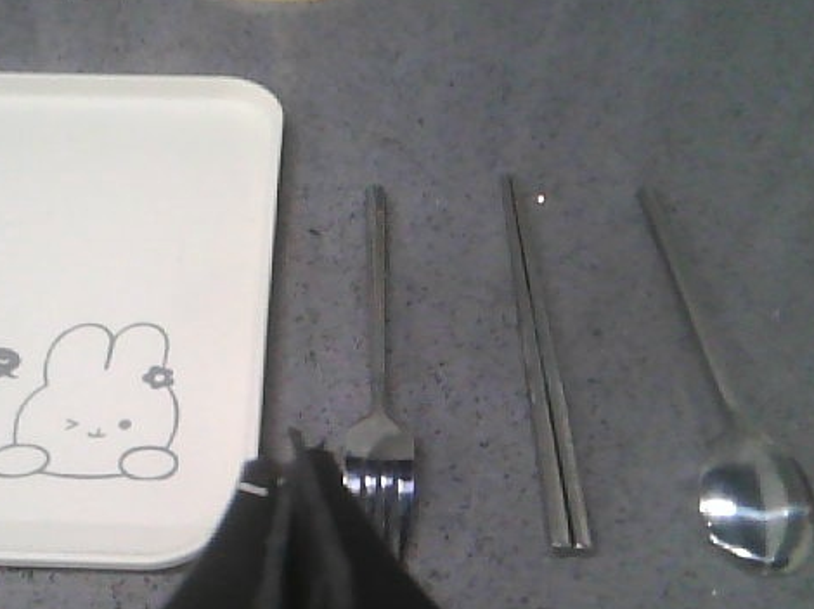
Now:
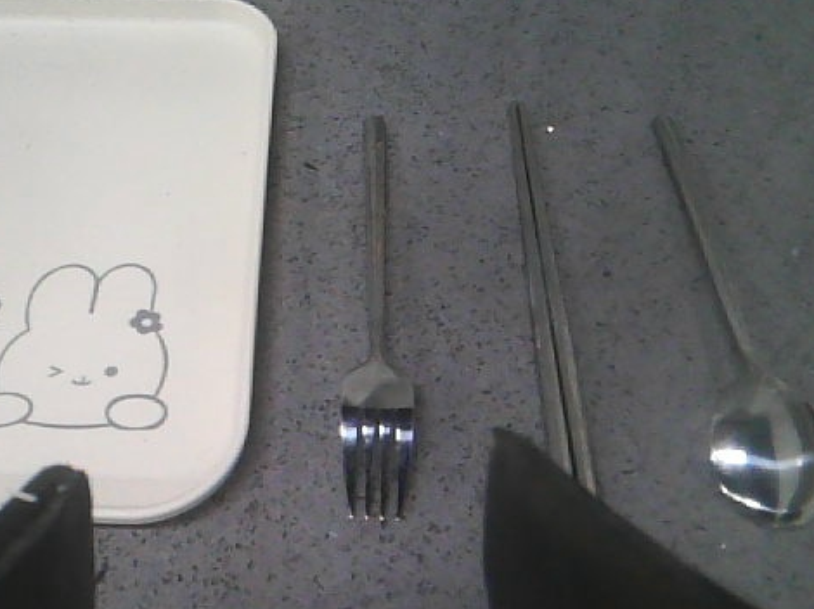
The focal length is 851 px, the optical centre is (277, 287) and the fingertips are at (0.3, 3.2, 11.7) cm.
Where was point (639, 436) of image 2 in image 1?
[631, 487]
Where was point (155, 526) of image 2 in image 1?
[166, 572]
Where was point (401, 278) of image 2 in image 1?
[401, 337]
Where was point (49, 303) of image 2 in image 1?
[66, 360]
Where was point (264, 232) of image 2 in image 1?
[271, 294]
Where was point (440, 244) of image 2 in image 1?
[438, 305]
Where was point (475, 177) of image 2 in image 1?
[470, 242]
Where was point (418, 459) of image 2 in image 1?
[419, 508]
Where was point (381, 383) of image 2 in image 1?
[384, 436]
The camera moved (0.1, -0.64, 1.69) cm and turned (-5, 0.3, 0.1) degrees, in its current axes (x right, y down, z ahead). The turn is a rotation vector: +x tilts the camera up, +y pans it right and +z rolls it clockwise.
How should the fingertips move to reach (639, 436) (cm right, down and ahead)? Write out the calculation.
Same point in image 1: (631, 487)
Lens distortion: small
Corrected for the turn = (631, 487) rotated by (5, -0.3, -0.1) degrees = (620, 409)
Parallax in y = 409 - 436 = -27 px
Pixels from centre = 409 - 287 = 122 px
Depth = (focal length * move down - pixels from centre * move ahead) / parallax = (851 * (-0.64) - 122 * 1.69) / (-27) = (-544.64 - 206.18) / (-27) = -750.82 / (-27) = 27.8 cm
Right of the camera = (x - centre x) * depth / focal length = (639 - 277) * 27.8 / 851 = 11.8 cm
Down from the camera = (y - centre y) * depth / focal length = (436 - 287) * 27.8 / 851 = 4.9 cm
Offset = (right, down, depth) - fingertips = (11.8, 4.9, 27.8) - (0.3, 3.2, 11.7) = (11.5, 1.7, 16.1) cm
Would closing now pinch that exact spot? no
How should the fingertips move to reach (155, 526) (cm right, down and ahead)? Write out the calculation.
Same point in image 1: (166, 572)
Lens distortion: small
Corrected for the turn = (166, 572) rotated by (5, -0.3, -0.1) degrees = (165, 492)
Parallax in y = 492 - 526 = -34 px
Pixels from centre = 492 - 287 = 205 px
Depth = (focal length * move down - pixels from centre * move ahead) / parallax = (851 * (-0.64) - 205 * 1.69) / (-34) = (-544.64 - 346.45) / (-34) = -891.09 / (-34) = 26.2 cm
Right of the camera = (x - centre x) * depth / focal length = (155 - 277) * 26.2 / 851 = -3.8 cm
Down from the camera = (y - centre y) * depth / focal length = (526 - 287) * 26.2 / 851 = 7.4 cm
Offset = (right, down, depth) - fingertips = (-3.8, 7.4, 26.2) - (0.3, 3.2, 11.7) = (-4.1, 4.2, 14.5) cm
Would closing now pinch that exact spot? no
